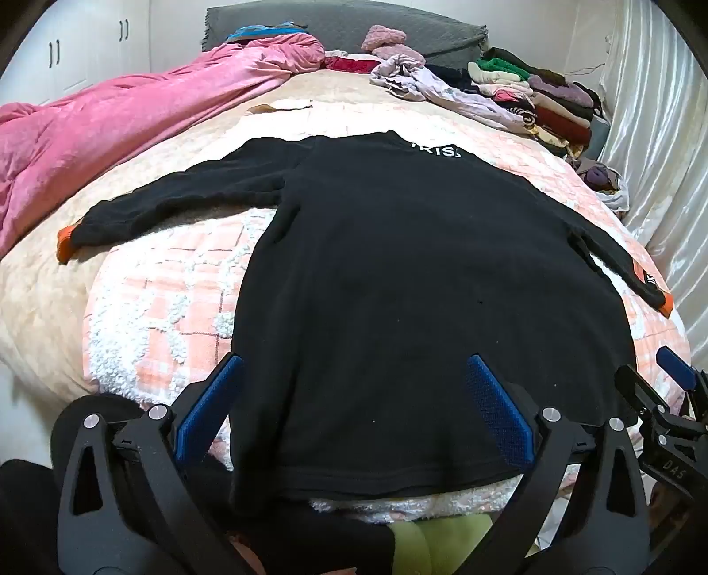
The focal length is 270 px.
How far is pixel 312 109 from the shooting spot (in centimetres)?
54.1

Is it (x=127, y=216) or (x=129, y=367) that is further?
(x=127, y=216)

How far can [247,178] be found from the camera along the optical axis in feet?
0.898

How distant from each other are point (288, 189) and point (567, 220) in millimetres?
399

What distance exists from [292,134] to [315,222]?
28.2cm

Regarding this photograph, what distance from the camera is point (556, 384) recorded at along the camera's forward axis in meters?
0.166

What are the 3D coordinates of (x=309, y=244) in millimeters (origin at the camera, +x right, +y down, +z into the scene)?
(-34, -29, 209)

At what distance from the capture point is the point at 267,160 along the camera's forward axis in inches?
11.86

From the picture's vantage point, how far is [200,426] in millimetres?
67

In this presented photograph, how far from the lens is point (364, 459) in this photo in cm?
13.4

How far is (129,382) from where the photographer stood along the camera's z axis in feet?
0.459

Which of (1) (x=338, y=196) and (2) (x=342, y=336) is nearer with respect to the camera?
(2) (x=342, y=336)

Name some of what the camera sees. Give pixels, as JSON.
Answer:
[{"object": "pink duvet", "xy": [110, 133]}]

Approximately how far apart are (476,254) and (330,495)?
22.6cm

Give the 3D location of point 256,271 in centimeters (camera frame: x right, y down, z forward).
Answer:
(-7.0, -0.7, 18.6)

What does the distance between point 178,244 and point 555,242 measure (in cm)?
43.0

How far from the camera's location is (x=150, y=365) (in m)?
0.151

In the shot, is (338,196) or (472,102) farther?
(472,102)
